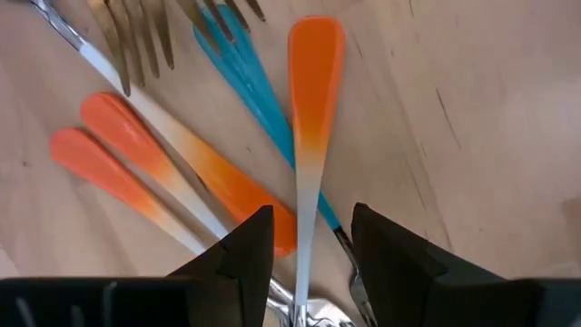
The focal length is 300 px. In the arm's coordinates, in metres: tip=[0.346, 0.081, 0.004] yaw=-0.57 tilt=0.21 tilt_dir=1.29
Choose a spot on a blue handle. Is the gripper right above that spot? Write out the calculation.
Blue handle: at (237, 62)
Spot straight below the gripper: (316, 207)
Offset right in the picture ≈ -0.031 m
Offset up in the picture ≈ 0.056 m
Picture right, in the arm's axes = (cos(yaw), sin(yaw)) = (cos(-0.57), sin(-0.57)) = (0.842, -0.540)
Picture up, in the arm's axes = (-sin(yaw), cos(yaw)) = (0.540, 0.842)
Move = offset right × picture right + offset up × picture up = -0.031 × (0.842, -0.540) + 0.056 × (0.540, 0.842) = (0.004, 0.064) m
Target = tip + move = (0.346, 0.081) + (0.004, 0.064) = (0.350, 0.145) m
Distance to move = √(0.004² + 0.064²) = 0.064 m
Lined up (within 0.02 m)? 0.064 ≥ 0.02, so no
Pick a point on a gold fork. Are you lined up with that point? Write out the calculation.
Gold fork: at (123, 16)
Spot straight below the gripper: (316, 207)
Offset right in the picture ≈ -0.072 m
Offset up in the picture ≈ 0.072 m
Picture right, in the arm's axes = (cos(yaw), sin(yaw)) = (cos(-0.57), sin(-0.57)) = (0.842, -0.540)
Picture up, in the arm's axes = (-sin(yaw), cos(yaw)) = (0.540, 0.842)
Move = offset right × picture right + offset up × picture up = -0.072 × (0.842, -0.540) + 0.072 × (0.540, 0.842) = (-0.022, 0.100) m
Target = tip + move = (0.346, 0.081) + (-0.022, 0.100) = (0.324, 0.181) m
Distance to move = √((-0.022)² + 0.100²) = 0.102 m
Lined up (within 0.02 m)? 0.102 ≥ 0.02, so no
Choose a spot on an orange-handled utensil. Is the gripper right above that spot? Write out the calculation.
Orange-handled utensil: at (77, 153)
Spot straight below the gripper: (316, 207)
Offset right in the picture ≈ -0.097 m
Offset up in the picture ≈ 0.021 m
Picture right, in the arm's axes = (cos(yaw), sin(yaw)) = (cos(-0.57), sin(-0.57)) = (0.842, -0.540)
Picture up, in the arm's axes = (-sin(yaw), cos(yaw)) = (0.540, 0.842)
Move = offset right × picture right + offset up × picture up = -0.097 × (0.842, -0.540) + 0.021 × (0.540, 0.842) = (-0.070, 0.070) m
Target = tip + move = (0.346, 0.081) + (-0.070, 0.070) = (0.276, 0.151) m
Distance to move = √((-0.070)² + 0.070²) = 0.099 m
Lined up (within 0.02 m)? 0.099 ≥ 0.02, so no
